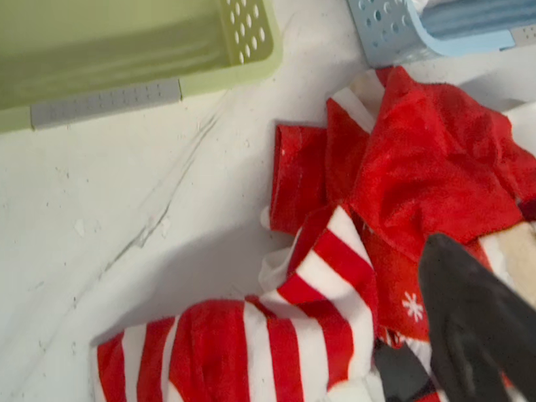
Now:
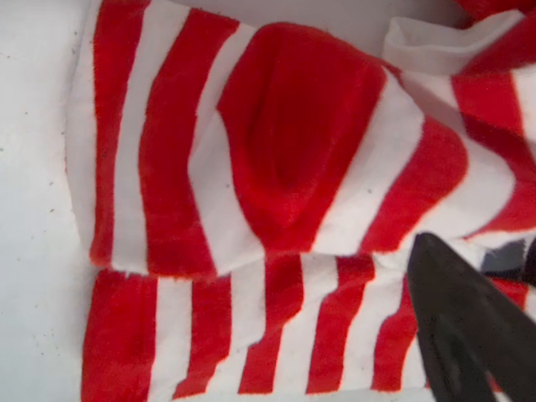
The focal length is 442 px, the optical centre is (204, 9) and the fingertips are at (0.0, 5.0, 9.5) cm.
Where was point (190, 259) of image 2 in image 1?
out of view
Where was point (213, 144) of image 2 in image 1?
out of view
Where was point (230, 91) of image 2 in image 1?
[173, 366]
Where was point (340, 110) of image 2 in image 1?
[227, 343]
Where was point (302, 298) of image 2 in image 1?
out of view
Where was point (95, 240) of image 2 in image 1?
out of view
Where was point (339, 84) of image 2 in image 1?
[223, 328]
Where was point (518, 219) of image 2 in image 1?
[338, 351]
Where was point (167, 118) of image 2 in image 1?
out of view
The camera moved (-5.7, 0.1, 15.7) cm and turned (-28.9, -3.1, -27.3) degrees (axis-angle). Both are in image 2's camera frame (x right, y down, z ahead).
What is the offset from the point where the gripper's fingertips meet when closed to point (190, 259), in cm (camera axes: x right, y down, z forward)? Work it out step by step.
Match in image 1: out of view, so can't triangulate
Estimated depth ≈ 11.7 cm
Right of the camera ≈ -0.4 cm
Down from the camera ≈ 6.2 cm
Offset = (right, down, depth) - fingertips = (-0.4, 6.2, 11.7) - (0.0, 5.0, 9.5) = (-0.4, 1.2, 2.2) cm
Between the fingers? no
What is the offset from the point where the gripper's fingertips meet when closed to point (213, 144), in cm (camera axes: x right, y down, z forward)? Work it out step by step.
Match in image 1: out of view, so can't triangulate
Estimated depth ≈ 12.2 cm
Right of the camera ≈ 0.3 cm
Down from the camera ≈ 3.5 cm
Offset = (right, down, depth) - fingertips = (0.3, 3.5, 12.2) - (0.0, 5.0, 9.5) = (0.3, -1.5, 2.7) cm
Between the fingers? no
